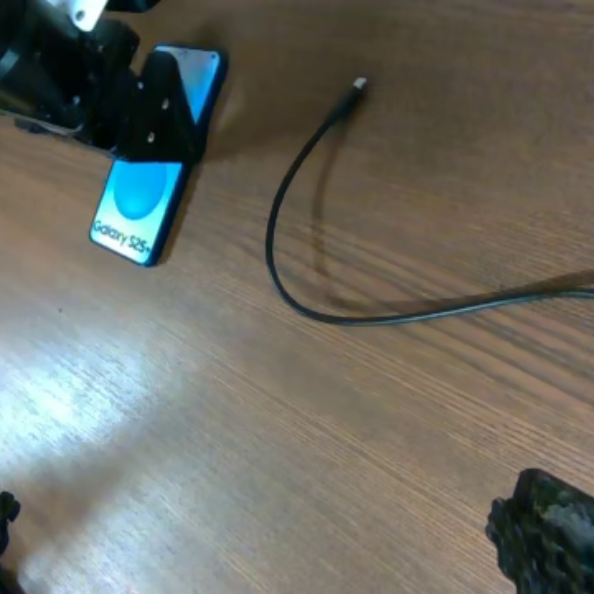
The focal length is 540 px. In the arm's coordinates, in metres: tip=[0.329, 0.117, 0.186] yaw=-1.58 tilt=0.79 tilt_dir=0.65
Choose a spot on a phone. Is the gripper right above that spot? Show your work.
Phone: pixel (137, 192)
Where the gripper would land: (472, 425)
Error right in the image ≈ -0.224 m
Error up in the image ≈ 0.159 m
Image right, in the arm's axes = (cos(yaw), sin(yaw)) = (cos(-1.58), sin(-1.58)) = (-0.009, -1.000)
Image up, in the arm's axes = (-sin(yaw), cos(yaw)) = (1.000, -0.009)
Move = error right × image right + error up × image up = -0.224 × (-0.009, -1.000) + 0.159 × (1.000, -0.009) = (0.161, 0.223) m
Target = tip + move = (0.329, 0.117) + (0.161, 0.223) = (0.490, 0.340) m
Length of the move = √(0.161² + 0.223²) = 0.275 m
Lined up (within 0.02 m)? 0.275 ≥ 0.02, so no
